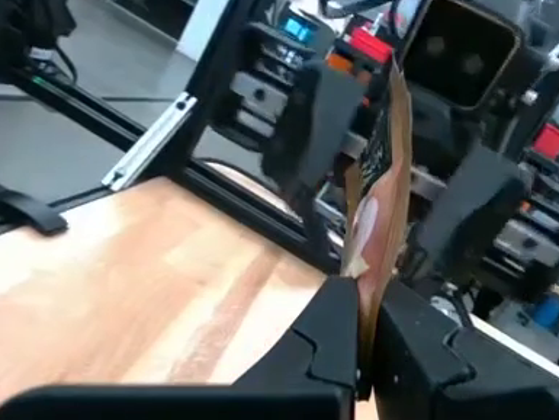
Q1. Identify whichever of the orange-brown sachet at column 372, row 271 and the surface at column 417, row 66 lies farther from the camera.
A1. The surface at column 417, row 66, it's more distant.

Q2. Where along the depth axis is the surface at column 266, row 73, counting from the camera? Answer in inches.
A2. 9.0 inches or so.

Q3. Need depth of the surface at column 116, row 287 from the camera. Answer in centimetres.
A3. About 37.0 centimetres from the camera.

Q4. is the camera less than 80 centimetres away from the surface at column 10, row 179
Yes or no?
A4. No.

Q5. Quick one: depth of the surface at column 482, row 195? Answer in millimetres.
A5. I'd estimate 187 millimetres.

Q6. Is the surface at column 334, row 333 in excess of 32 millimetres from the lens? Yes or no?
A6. Yes.

